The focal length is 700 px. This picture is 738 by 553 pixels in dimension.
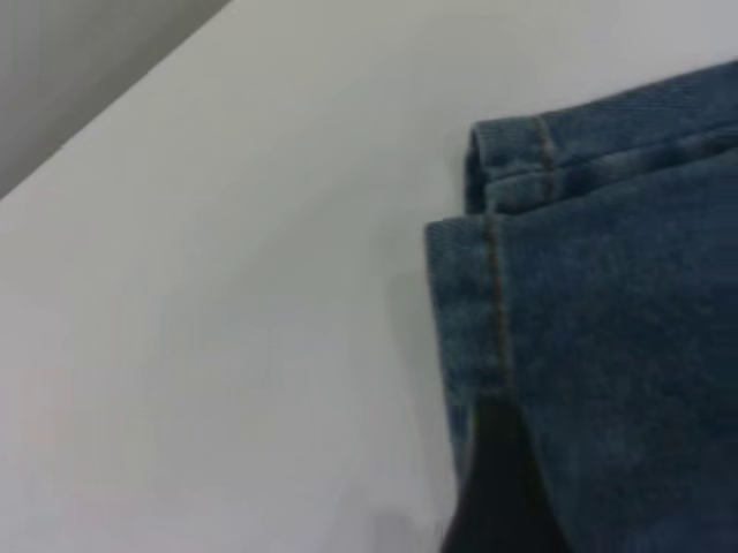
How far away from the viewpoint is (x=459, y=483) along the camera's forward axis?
147 mm

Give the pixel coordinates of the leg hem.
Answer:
(496,288)

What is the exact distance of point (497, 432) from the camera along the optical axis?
110 mm
